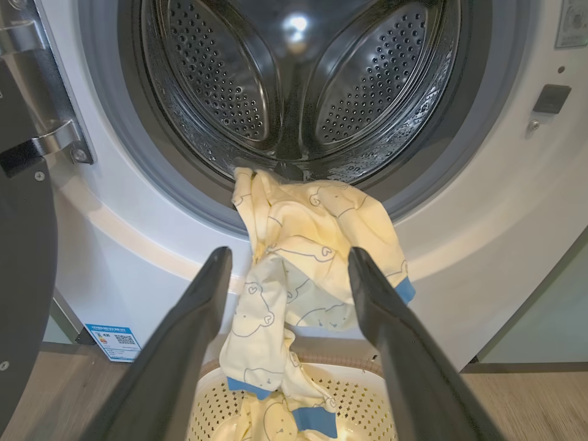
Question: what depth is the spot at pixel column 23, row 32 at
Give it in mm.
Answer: 194

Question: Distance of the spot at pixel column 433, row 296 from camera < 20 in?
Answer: Yes

